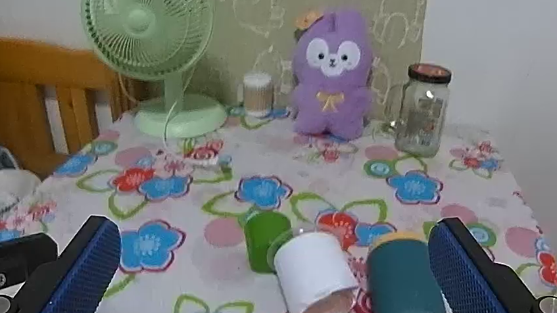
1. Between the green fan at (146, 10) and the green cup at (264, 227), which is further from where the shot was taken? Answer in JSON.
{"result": "green fan"}
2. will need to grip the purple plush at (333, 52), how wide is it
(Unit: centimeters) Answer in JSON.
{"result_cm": 12.9}
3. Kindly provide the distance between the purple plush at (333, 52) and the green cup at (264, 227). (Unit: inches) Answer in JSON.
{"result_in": 14.5}
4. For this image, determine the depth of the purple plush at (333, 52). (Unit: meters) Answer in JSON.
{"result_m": 0.677}
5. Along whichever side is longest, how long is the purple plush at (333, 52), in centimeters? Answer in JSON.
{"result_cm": 21.6}
